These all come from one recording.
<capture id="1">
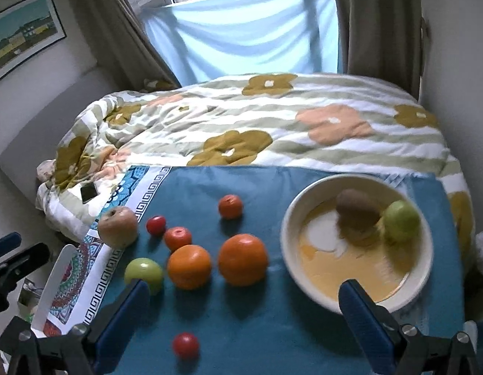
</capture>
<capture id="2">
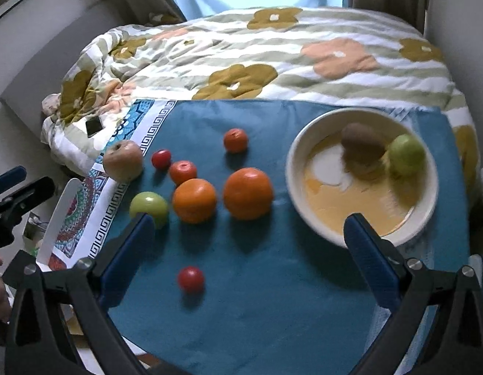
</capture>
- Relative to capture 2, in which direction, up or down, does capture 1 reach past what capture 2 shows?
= up
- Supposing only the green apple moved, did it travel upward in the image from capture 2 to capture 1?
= no
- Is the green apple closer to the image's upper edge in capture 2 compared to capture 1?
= yes
